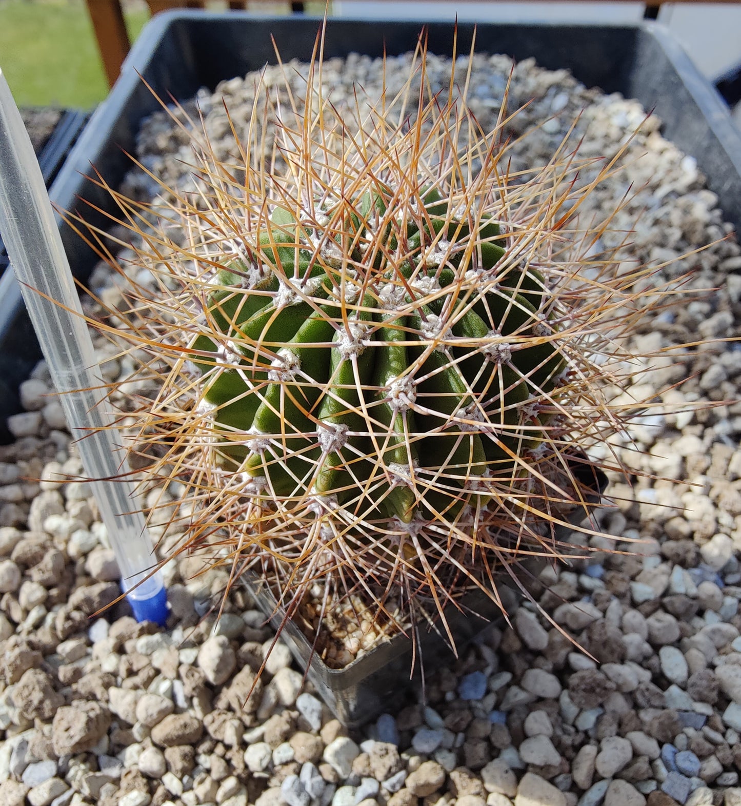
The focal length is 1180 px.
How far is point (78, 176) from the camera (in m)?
0.337
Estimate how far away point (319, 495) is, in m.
0.200
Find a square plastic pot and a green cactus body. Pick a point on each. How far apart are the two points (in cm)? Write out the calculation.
Square plastic pot: at (398, 653), depth ≈ 22.3 cm
Green cactus body: at (379, 358), depth ≈ 20.0 cm
Gap in the image plane ≈ 5.5 cm
Depth gap = 22.3 - 20.0 = 2.3 cm
Distance = √(gap in the image plane² + depth gap²) = √(5.5² + 2.3²) = 6.0 cm
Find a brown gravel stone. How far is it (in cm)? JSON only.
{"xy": [79, 727], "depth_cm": 23.8}
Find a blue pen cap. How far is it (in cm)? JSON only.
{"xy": [149, 601], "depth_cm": 25.4}
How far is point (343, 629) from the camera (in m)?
0.233
